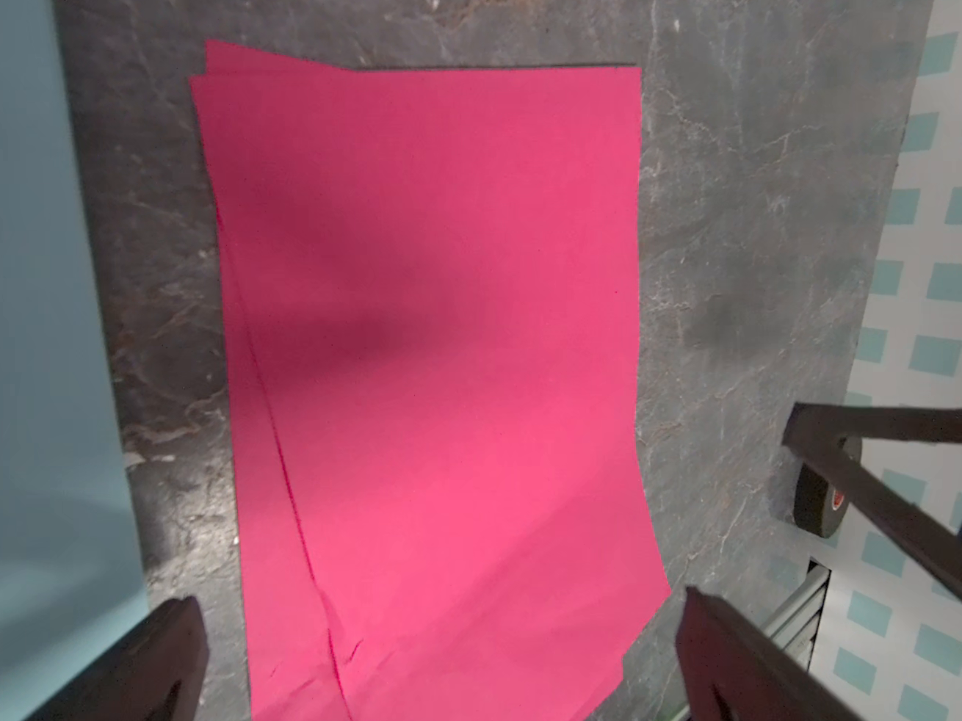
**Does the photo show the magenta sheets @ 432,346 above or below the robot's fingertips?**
In the photo, the magenta sheets @ 432,346 is above the robot's fingertips.

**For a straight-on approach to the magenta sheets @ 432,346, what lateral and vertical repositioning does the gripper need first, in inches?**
Move 0.0 inches to the left and 1.0 inches up to align with the magenta sheets @ 432,346.

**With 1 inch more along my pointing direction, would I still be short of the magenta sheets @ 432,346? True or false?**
true

